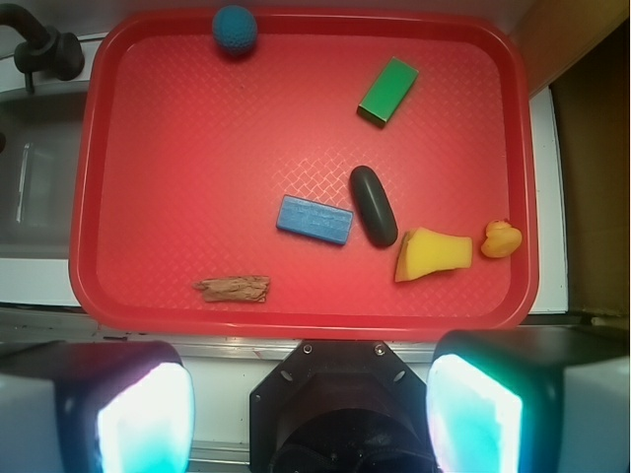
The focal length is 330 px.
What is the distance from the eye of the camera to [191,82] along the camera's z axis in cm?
30.6

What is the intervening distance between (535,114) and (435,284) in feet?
0.669

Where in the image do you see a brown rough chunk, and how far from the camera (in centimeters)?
(234, 289), 28.2 centimeters

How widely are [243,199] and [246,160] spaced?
37mm

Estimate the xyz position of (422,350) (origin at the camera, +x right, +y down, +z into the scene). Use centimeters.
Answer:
(11.1, 9.8, 28.9)

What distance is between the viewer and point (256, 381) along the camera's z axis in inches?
11.29

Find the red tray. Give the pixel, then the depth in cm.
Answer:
(177,148), 30.1 cm

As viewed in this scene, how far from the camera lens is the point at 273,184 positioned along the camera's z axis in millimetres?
298

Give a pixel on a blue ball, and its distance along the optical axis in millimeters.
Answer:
[236,29], 285 millimeters

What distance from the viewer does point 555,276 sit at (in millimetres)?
296

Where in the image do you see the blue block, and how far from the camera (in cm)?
[315, 219], 28.4 cm

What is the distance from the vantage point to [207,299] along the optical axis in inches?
11.21

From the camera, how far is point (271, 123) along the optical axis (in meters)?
0.303

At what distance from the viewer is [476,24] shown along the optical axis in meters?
0.298

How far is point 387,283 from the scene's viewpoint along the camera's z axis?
29.1cm

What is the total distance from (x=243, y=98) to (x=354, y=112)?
0.106m

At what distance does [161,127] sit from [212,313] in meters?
0.181

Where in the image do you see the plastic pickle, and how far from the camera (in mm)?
[373,205], 273 mm

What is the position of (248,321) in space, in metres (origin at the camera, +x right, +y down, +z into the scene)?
(-0.043, 0.069, 0.277)

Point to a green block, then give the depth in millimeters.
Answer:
(386, 92), 296 millimeters
